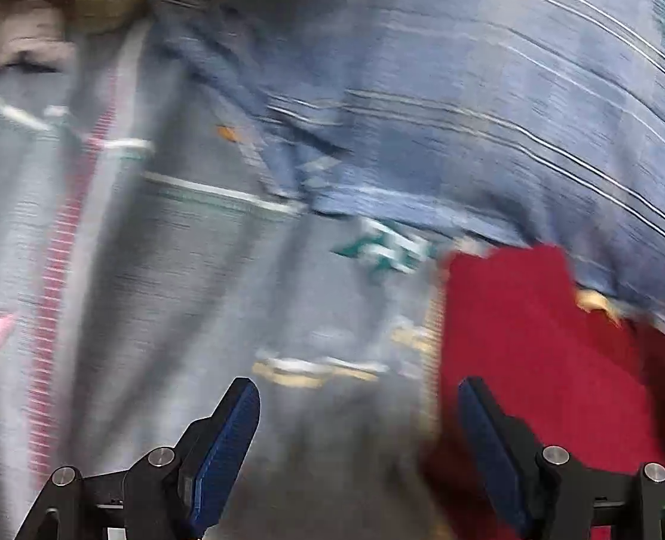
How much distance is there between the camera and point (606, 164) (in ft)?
0.875

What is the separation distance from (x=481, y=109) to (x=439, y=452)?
272mm

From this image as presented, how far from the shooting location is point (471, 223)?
0.336 metres

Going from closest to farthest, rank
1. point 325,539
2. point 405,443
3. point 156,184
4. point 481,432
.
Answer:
1. point 481,432
2. point 325,539
3. point 405,443
4. point 156,184

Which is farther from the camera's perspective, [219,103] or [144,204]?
[219,103]

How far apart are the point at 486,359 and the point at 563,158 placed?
214mm

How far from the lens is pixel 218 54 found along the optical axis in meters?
0.264

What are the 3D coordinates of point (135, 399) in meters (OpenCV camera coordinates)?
(-0.102, 0.065, 0.163)

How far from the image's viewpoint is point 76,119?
161 mm

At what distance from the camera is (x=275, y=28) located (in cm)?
28.5

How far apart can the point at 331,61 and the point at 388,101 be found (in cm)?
6.2

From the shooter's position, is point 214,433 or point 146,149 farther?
point 146,149

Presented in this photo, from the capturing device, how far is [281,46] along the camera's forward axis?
288 millimetres

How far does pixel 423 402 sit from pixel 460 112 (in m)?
0.240

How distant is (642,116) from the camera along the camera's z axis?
0.239 m

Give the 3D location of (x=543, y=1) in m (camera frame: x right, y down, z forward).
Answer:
(0.189, -0.252, 0.233)

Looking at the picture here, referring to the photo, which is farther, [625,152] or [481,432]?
[625,152]

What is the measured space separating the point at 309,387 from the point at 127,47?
280 millimetres

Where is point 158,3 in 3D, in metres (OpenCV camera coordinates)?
(-0.162, -0.241, 0.243)

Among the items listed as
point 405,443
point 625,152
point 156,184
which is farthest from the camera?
point 625,152

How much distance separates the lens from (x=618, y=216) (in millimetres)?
279

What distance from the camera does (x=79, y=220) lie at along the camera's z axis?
5.48 inches

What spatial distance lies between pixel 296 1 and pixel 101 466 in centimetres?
37.2
